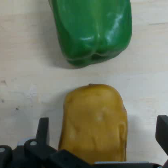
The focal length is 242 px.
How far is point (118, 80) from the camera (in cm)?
21.5
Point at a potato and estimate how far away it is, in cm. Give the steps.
Pixel: (95, 120)
Edges: (62, 121), (127, 125)
Size in the image = √((127 - 62)² + (125 - 121)²) = 65 px
True size ≈ 4.7 cm
Depth = focal length · true size / size in the image = 242 · 4.7 / 65 = 17.5 cm
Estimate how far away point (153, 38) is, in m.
0.22
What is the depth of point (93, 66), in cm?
21.9
